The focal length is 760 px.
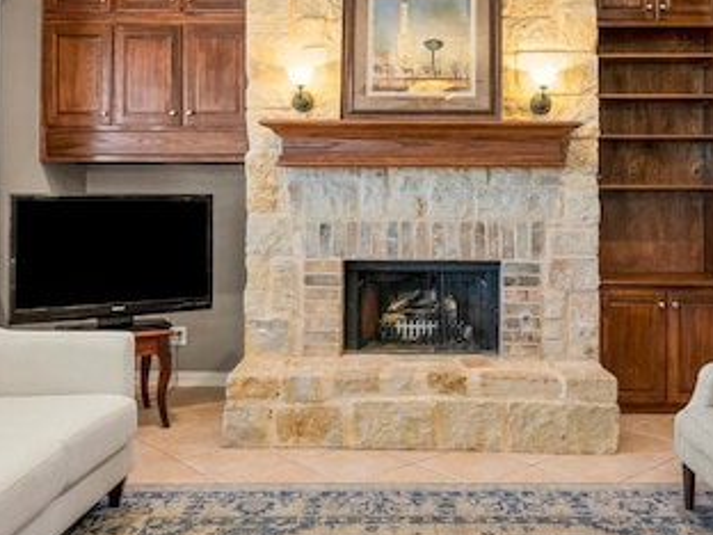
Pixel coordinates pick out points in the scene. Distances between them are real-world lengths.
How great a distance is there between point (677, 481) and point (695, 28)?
2.68 metres

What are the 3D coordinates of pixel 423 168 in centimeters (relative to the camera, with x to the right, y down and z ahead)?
(38, -55, 409)

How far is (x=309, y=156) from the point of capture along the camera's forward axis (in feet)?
13.4

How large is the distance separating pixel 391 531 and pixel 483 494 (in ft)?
1.76

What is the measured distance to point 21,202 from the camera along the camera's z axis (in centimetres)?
389

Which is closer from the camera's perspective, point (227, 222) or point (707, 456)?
point (707, 456)

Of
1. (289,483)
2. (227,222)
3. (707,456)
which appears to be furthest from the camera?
(227,222)

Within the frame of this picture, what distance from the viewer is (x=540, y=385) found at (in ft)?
12.6

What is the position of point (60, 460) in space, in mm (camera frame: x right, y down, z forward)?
(-961, 621, 2608)

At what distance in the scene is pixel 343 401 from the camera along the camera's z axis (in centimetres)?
392

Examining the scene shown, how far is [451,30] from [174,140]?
1722 mm

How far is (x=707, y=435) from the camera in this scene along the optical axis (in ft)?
9.27

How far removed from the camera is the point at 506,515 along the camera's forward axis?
3.09 m

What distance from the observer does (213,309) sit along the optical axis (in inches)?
195

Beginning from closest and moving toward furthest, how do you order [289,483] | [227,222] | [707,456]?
[707,456] → [289,483] → [227,222]

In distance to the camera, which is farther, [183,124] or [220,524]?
[183,124]

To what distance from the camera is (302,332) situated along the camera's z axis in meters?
4.25

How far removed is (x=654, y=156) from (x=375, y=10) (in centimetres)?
198

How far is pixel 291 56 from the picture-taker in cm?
415

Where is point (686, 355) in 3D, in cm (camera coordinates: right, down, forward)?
(191, 50, 432)

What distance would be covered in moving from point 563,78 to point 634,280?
1232 mm

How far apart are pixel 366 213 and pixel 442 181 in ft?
1.49
